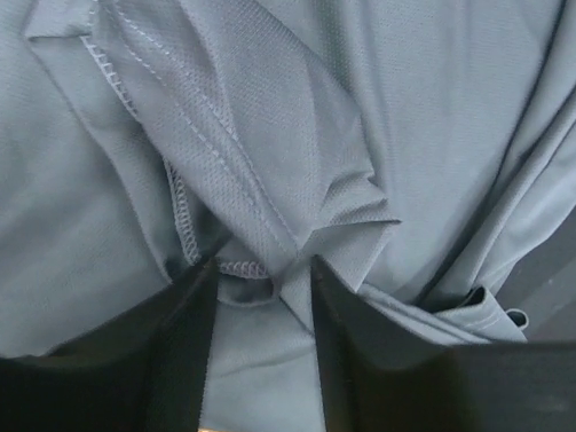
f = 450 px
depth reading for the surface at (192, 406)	107 mm
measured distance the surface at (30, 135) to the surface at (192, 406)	103 mm
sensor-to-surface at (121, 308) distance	182 mm
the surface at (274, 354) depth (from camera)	191 mm
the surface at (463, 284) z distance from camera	218 mm
